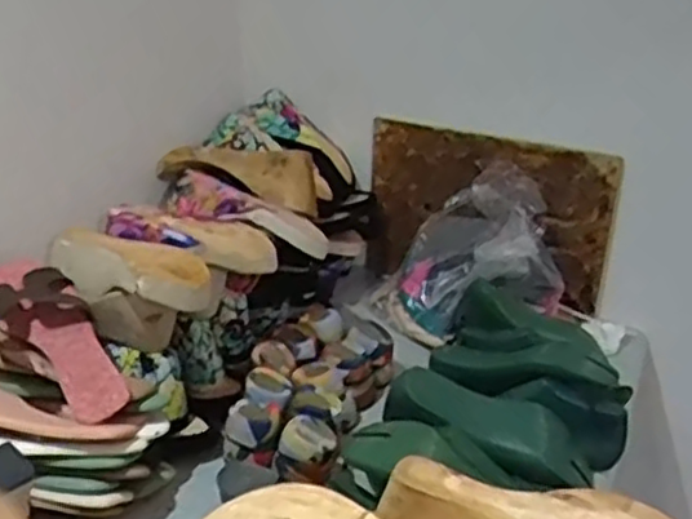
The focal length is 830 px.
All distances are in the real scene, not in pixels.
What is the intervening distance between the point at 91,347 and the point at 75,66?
1.639 ft

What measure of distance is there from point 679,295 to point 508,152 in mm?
322

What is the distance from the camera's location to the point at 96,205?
4.054 ft

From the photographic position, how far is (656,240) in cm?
111.0

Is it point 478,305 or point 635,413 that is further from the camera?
point 635,413

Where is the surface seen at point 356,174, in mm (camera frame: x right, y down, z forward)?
(18, -138, 1356)

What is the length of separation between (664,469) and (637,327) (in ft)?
0.70

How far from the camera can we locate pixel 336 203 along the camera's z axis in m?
1.24

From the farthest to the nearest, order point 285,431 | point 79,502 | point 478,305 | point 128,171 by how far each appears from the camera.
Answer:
point 128,171 → point 478,305 → point 285,431 → point 79,502

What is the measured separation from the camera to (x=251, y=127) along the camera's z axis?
126.3cm

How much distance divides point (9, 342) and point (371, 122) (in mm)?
639

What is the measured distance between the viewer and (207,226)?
100.2cm

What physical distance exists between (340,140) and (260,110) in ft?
0.45

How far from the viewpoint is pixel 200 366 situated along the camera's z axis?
1038 millimetres

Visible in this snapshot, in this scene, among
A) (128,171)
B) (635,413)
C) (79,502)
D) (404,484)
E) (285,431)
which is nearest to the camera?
(404,484)

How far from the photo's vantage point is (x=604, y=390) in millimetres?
941

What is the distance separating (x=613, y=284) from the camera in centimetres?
123.0

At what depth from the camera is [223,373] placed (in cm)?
105.9

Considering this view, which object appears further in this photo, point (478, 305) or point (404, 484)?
point (478, 305)

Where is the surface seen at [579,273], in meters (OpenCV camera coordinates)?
(0.348, 0.020, 1.231)

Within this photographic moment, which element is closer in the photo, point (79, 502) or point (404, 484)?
point (404, 484)

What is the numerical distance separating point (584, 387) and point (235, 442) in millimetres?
396

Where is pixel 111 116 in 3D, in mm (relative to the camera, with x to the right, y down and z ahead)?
(-342, -208, 1233)
